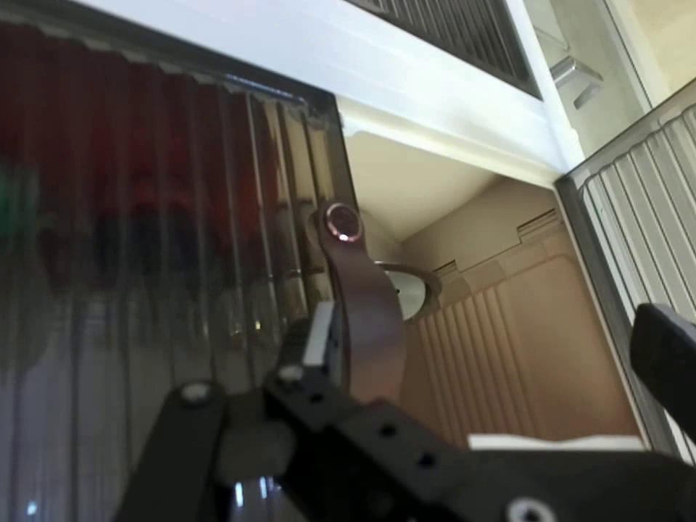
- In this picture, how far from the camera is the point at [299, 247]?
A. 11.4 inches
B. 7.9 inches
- B
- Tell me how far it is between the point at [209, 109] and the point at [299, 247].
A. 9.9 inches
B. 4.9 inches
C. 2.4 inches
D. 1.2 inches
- C
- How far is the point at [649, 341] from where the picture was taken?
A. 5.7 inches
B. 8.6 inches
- A
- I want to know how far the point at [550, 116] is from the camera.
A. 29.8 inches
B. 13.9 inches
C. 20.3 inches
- B
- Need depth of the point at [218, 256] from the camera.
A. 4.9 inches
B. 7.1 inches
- B
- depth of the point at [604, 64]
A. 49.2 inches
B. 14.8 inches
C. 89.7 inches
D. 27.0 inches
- A
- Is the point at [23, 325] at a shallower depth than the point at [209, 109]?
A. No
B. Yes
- B
